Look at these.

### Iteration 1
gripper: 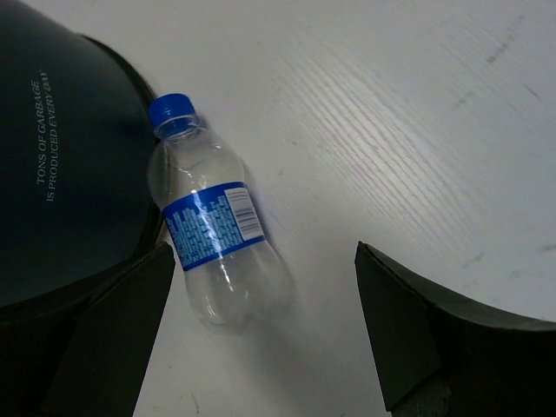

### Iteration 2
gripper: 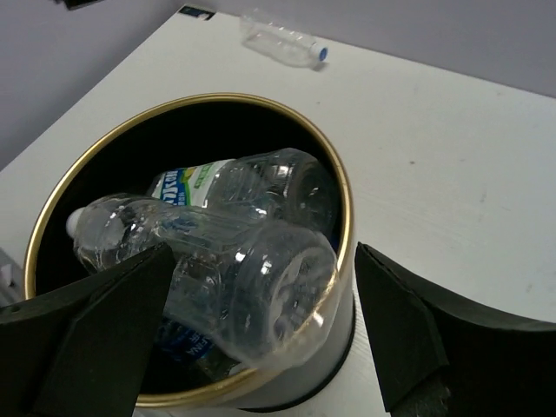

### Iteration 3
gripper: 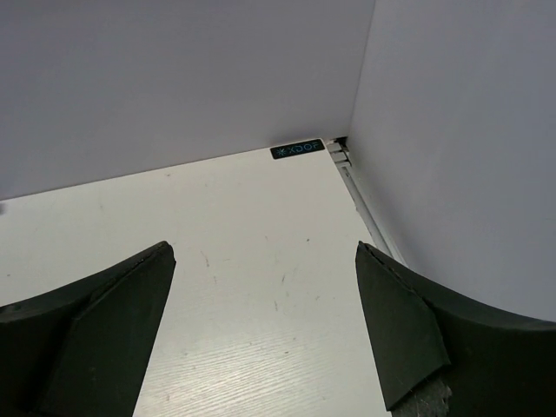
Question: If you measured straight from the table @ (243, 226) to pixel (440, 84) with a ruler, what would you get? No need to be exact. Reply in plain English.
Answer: Roughly 36 cm in a straight line.

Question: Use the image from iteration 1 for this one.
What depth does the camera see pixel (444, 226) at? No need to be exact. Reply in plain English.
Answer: The camera is 22 cm from pixel (444, 226).

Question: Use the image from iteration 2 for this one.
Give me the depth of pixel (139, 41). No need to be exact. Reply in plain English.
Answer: 86 cm.

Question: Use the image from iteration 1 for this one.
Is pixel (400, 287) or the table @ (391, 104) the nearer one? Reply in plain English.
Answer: Closer: pixel (400, 287)

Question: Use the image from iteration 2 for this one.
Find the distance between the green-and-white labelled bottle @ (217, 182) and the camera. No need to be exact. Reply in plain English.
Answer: Roughly 23 cm.

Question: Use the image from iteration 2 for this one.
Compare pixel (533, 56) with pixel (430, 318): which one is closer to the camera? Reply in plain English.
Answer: Pixel (430, 318), by the look of it.

